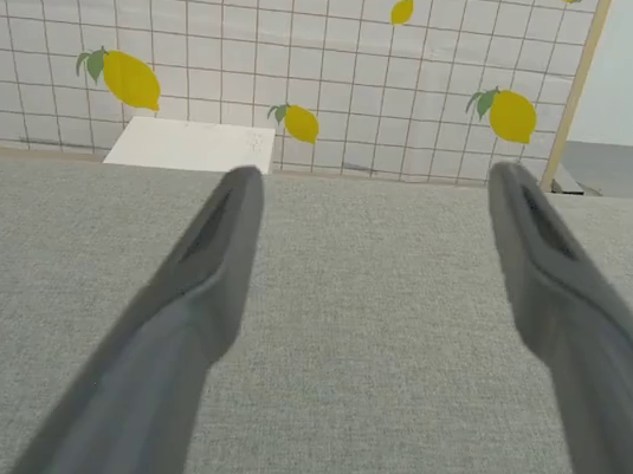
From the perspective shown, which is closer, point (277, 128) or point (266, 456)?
point (266, 456)

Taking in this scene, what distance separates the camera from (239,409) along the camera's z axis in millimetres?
243

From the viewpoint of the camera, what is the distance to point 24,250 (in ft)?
1.041

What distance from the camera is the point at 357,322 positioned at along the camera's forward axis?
28.6cm

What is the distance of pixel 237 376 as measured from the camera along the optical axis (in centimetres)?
25.7

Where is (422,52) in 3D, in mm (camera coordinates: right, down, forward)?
(157, -275, 835)

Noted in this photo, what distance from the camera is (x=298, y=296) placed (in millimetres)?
299

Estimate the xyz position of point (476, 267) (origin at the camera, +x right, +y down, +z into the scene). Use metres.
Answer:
(0.089, 0.017, 0.329)

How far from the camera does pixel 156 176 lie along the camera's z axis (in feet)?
1.300

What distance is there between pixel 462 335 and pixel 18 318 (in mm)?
203

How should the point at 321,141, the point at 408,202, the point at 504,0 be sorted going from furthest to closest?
the point at 321,141
the point at 504,0
the point at 408,202

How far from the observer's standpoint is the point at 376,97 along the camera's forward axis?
0.881 meters

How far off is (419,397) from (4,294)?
197 millimetres

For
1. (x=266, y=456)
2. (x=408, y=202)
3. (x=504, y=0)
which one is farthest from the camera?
(x=504, y=0)

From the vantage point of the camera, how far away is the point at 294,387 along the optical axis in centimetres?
25.4

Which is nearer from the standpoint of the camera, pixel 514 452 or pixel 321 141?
pixel 514 452

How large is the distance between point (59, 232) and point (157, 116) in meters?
0.614

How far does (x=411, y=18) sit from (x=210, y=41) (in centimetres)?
29.6

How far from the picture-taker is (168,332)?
0.080 meters

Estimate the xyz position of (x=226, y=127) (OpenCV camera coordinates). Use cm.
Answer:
(-14.3, -17.4, 91.0)

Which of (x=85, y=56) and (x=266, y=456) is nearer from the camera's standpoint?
(x=266, y=456)

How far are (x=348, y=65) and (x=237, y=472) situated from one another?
28.21 inches
